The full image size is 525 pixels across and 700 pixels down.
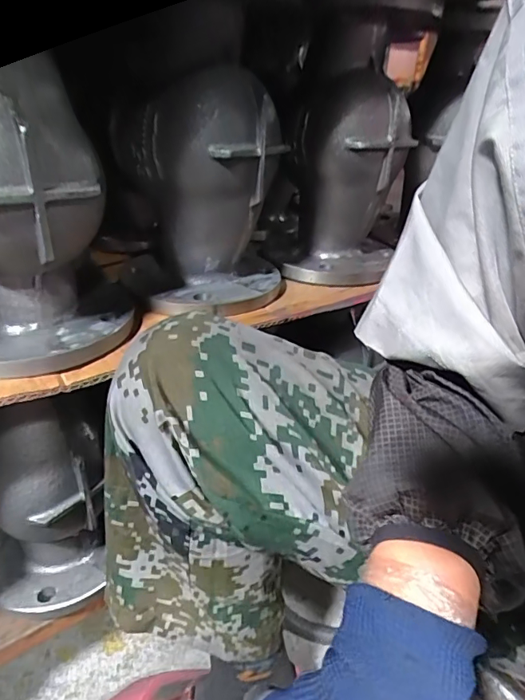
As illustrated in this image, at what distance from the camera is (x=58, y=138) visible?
300 millimetres

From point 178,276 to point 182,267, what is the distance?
1.9 centimetres

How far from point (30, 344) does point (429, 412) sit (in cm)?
29.1

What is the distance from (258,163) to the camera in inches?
15.81

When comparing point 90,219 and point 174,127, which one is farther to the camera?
point 174,127

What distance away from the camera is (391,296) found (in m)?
0.28

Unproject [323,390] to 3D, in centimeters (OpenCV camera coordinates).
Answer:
(4.1, 2.7, 31.2)

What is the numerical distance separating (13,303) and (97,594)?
31.5 cm

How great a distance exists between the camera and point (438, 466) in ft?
0.77

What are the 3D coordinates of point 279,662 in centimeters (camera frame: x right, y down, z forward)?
(1.7, 30.8, 45.3)

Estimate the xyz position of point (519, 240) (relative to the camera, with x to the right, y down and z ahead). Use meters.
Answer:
(0.106, -0.045, 0.189)

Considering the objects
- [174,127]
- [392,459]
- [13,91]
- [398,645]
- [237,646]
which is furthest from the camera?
[237,646]

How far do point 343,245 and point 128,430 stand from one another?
0.35 m

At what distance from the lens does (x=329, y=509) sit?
30.0 centimetres

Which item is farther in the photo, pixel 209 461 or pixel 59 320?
pixel 59 320

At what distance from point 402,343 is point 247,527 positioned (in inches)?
6.01

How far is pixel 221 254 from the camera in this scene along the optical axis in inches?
17.91

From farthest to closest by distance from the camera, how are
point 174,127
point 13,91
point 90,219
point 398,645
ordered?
point 174,127 > point 90,219 > point 13,91 > point 398,645

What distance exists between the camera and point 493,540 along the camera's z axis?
226 millimetres

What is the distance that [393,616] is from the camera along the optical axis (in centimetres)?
20.7

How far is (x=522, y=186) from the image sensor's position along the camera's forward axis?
180mm

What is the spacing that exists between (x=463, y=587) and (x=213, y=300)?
0.30 metres
